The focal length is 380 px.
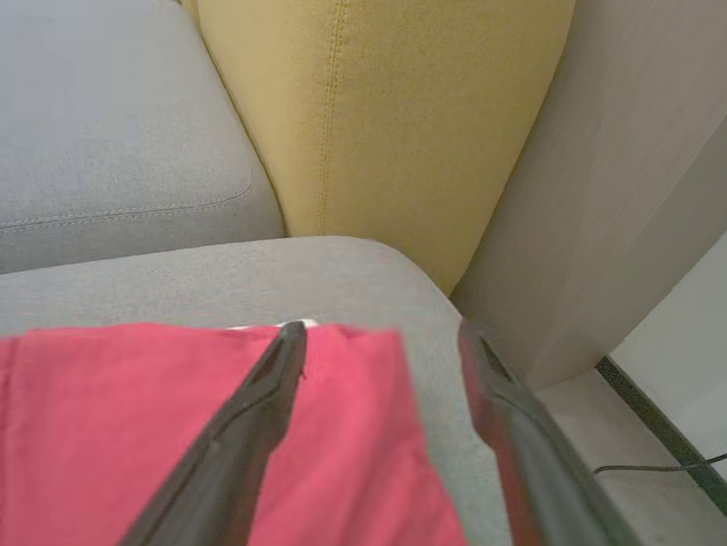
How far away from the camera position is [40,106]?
1.642 feet

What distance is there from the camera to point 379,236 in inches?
19.68

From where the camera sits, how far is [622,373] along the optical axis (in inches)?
28.03

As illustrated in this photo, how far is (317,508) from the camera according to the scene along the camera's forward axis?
0.524 feet

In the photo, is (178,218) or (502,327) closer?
(178,218)

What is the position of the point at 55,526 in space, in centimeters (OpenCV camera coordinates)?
(-10.7, 8.8, 12.6)

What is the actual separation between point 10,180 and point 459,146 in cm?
48.2

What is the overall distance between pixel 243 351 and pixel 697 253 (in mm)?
668

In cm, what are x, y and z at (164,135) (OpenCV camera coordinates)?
(-25.5, -17.6, 51.0)

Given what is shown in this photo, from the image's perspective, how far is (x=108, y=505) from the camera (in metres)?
0.134

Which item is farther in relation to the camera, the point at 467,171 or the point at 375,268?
the point at 467,171

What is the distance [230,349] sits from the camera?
20.7 cm

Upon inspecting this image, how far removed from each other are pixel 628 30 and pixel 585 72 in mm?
54

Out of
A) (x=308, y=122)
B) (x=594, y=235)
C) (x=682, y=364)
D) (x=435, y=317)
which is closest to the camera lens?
(x=435, y=317)

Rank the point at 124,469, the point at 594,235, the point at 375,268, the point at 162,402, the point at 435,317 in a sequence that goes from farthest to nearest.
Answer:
the point at 594,235 > the point at 375,268 > the point at 435,317 > the point at 162,402 > the point at 124,469

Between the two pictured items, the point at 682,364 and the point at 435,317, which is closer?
the point at 435,317

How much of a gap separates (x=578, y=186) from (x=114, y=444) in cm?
52.5

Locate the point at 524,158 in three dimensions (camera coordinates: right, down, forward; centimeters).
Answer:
(22.2, -15.7, 53.3)

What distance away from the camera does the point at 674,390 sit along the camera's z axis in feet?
2.089

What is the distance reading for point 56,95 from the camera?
20.84 inches

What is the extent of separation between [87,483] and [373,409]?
0.123 meters

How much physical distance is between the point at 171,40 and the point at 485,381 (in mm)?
954

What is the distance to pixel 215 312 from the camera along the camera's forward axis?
0.288 meters
